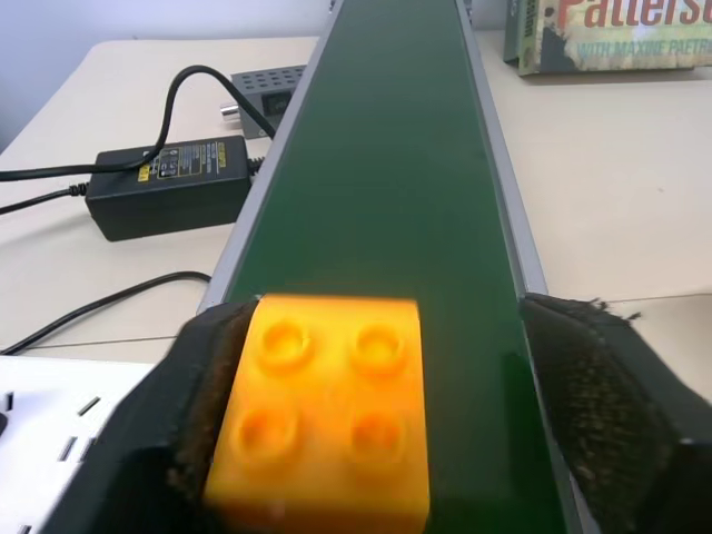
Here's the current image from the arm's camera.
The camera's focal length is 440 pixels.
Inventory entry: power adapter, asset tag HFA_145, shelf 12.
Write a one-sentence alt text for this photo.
An orange block with four round studs sits by a gripper's dark fingers above a long green conveyor-like strip on a pale table, with a power adapter and a book nearby.
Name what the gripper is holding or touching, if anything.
An orange block with four studs
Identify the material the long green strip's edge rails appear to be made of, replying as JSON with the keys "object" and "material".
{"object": "edge rails of the green strip", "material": "metal"}
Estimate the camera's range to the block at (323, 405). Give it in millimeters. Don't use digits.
Seventy-three millimetres.
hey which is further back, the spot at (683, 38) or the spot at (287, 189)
The spot at (683, 38).
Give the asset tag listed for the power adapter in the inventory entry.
HFA_145
